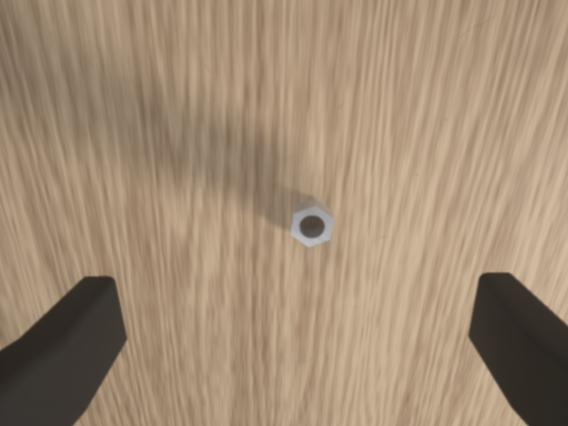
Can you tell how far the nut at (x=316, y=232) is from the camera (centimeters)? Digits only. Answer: 13.1
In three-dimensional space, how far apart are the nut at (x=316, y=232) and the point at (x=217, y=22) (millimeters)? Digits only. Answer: 69
